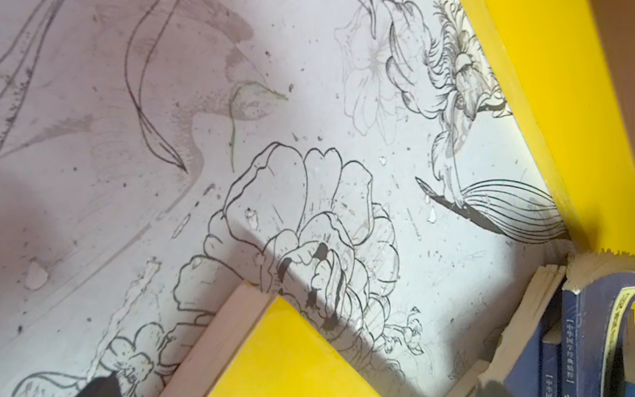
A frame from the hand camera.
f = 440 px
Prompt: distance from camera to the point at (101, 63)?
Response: 116 millimetres.

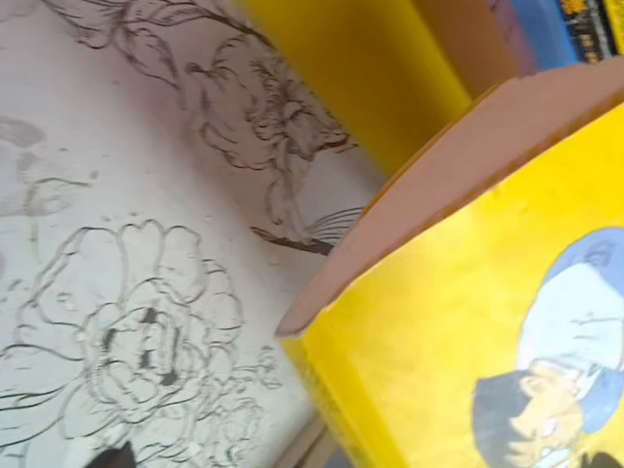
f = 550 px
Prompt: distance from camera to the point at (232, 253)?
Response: 279 millimetres.

